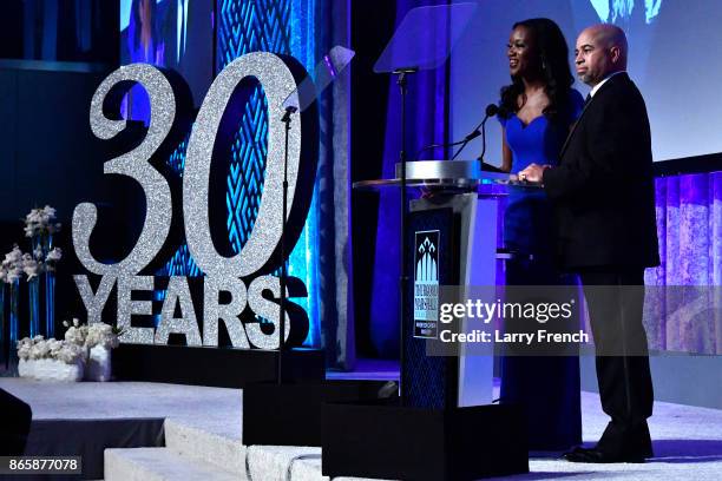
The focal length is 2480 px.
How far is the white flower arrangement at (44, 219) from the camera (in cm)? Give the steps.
Opposite edges: (24, 223), (60, 223)
True span parallel to the image plane ≈ 21.0 cm
Span in the image = 60 − 24 = 36 px
Distance from the camera = focal length × true span / span in the image = 2480 × 21.0 / 36 = 1446.7 cm
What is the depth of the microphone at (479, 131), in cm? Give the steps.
Opposite edges: (496, 104), (477, 159)
True span parallel to the image plane ≈ 14.6 cm
Span in the image = √((496 − 477)² + (159 − 104)²) = 58 px
Distance from the camera = focal length × true span / span in the image = 2480 × 14.6 / 58 = 624.3 cm
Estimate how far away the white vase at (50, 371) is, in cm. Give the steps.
Opposite edges: (17, 368), (83, 371)
True span parallel to the image plane ≈ 34.6 cm
Span in the image = √((83 − 17)² + (371 − 368)²) = 66 px
Distance from the camera = focal length × true span / span in the image = 2480 × 34.6 / 66 = 1300.1 cm
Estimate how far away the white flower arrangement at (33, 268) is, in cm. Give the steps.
Opposite edges: (29, 254), (29, 280)
True span parallel to the image plane ≈ 14.9 cm
Span in the image = 280 − 254 = 26 px
Distance from the camera = focal length × true span / span in the image = 2480 × 14.9 / 26 = 1421.2 cm
